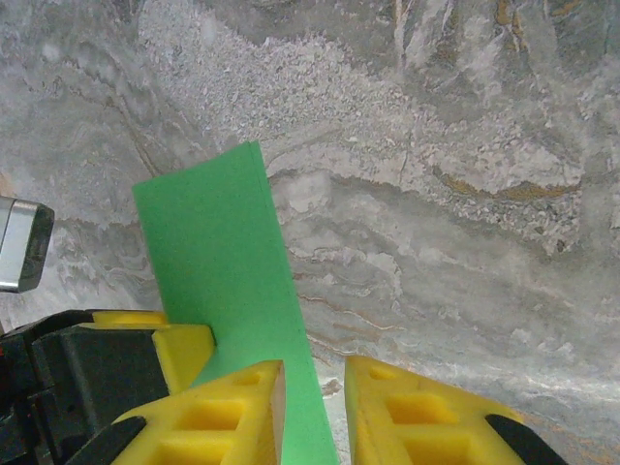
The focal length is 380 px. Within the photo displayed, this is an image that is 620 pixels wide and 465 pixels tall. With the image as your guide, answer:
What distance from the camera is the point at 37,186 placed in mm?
381

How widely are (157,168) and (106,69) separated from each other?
0.264 ft

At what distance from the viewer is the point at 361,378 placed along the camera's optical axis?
79mm

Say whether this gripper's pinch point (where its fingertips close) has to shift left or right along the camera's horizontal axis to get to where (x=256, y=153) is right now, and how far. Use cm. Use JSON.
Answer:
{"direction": "left", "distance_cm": 2.6}

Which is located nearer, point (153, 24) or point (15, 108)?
point (153, 24)

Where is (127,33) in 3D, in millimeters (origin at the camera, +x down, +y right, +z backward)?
(-118, -109, -221)

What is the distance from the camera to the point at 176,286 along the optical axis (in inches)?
9.38

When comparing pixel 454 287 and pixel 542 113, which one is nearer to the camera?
pixel 542 113

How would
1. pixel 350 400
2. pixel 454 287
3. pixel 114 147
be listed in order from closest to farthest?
pixel 350 400
pixel 454 287
pixel 114 147

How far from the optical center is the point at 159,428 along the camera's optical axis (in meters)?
0.061

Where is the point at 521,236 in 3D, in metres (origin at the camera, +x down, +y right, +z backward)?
(0.001, 0.062, -0.111)

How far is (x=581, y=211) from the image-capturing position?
0.100 m

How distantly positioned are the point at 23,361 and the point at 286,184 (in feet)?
0.450

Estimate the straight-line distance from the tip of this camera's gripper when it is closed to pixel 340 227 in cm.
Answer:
7.1

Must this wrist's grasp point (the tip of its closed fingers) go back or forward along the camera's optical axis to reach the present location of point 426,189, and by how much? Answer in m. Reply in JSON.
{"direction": "forward", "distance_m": 0.033}

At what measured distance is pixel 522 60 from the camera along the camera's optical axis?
4.01 inches

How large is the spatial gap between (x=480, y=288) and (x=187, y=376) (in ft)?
0.456

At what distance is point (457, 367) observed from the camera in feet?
0.433

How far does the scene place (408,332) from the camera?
0.142m

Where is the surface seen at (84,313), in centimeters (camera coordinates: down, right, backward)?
(4.6, -12.8, -21.2)

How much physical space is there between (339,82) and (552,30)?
67 millimetres

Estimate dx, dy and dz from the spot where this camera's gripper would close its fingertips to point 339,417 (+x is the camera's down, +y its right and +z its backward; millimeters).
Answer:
(50, 12, -80)

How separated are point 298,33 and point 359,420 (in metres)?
0.137

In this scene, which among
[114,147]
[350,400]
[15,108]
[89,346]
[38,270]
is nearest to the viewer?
[350,400]

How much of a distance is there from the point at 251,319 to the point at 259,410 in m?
0.135

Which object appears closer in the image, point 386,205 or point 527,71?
point 527,71

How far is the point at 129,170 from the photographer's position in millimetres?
253
